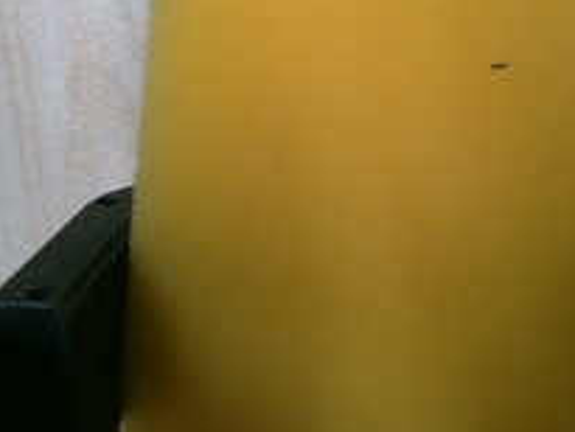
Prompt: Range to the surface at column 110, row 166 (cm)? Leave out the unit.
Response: 11.1

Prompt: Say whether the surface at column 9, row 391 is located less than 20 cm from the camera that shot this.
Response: yes

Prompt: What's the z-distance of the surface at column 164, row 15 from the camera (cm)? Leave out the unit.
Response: 6.5

